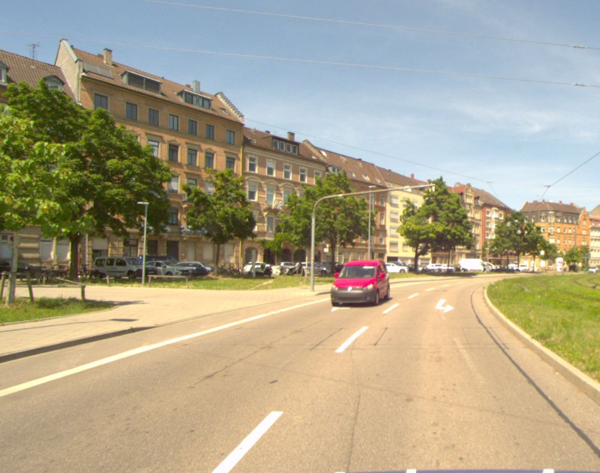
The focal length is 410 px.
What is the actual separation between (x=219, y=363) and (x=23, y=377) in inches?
112

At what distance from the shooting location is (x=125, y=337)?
10.8 m

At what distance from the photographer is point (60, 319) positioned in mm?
13308

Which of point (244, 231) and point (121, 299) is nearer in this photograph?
point (121, 299)

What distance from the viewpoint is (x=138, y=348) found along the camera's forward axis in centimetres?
949

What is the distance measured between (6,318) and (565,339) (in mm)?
14442

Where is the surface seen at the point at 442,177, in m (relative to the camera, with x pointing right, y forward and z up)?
(18.65, 50.47, 7.82)

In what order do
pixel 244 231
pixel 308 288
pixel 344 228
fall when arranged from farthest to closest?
pixel 344 228, pixel 244 231, pixel 308 288

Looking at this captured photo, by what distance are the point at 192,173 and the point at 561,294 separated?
41513 mm

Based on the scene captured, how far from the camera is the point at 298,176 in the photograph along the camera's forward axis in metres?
59.4

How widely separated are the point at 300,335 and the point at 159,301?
10.2 m

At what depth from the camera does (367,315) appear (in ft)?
43.6

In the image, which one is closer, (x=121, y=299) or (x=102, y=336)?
(x=102, y=336)

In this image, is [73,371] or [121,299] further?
[121,299]

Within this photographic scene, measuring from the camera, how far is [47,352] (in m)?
9.20

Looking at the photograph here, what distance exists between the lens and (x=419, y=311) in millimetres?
14030

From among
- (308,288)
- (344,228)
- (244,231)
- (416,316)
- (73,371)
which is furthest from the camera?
(344,228)

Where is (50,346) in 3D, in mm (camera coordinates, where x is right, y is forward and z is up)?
(-4716, 9682, -2260)

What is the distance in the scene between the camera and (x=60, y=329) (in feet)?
38.7

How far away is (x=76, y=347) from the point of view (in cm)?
960

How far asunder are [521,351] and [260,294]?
1614 centimetres

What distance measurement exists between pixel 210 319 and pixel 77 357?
16.9 feet

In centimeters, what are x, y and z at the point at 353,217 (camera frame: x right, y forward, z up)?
(560, 3977, 188)
